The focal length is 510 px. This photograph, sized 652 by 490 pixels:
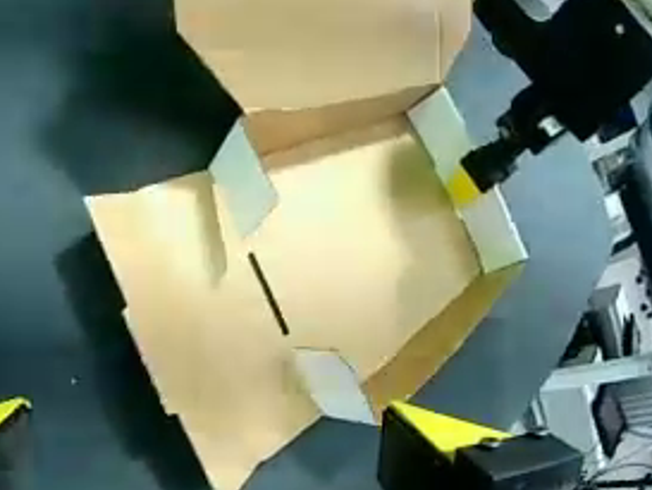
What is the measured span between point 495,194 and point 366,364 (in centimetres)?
15.9

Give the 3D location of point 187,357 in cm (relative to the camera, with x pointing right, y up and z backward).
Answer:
(-5.7, -4.8, -20.4)

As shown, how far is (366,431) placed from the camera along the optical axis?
0.270 meters

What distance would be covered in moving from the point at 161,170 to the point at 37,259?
75mm

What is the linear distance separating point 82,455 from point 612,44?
1.049 feet

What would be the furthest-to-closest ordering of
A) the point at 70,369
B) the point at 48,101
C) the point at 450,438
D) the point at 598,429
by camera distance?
the point at 598,429 > the point at 48,101 > the point at 70,369 > the point at 450,438

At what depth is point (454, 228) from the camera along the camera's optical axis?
0.368 metres

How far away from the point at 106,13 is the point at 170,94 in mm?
59

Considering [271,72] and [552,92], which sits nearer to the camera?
[271,72]

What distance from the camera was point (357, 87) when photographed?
27.2 centimetres

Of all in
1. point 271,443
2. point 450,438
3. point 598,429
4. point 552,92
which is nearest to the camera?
point 450,438

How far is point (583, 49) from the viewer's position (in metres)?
0.238

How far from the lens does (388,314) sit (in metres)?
0.297

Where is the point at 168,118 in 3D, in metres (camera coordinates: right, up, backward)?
(-0.078, 0.064, -0.238)

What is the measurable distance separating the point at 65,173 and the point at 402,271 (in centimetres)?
20.5

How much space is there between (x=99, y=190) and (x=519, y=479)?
0.197m

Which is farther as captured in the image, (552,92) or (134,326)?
(552,92)

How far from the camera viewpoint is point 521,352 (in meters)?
0.401

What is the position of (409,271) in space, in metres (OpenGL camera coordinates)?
(0.054, -0.017, -0.319)

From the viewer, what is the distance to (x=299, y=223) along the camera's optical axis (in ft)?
0.884

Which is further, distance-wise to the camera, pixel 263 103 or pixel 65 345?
pixel 263 103

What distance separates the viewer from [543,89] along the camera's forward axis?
10.62 inches

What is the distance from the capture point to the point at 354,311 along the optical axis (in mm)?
279
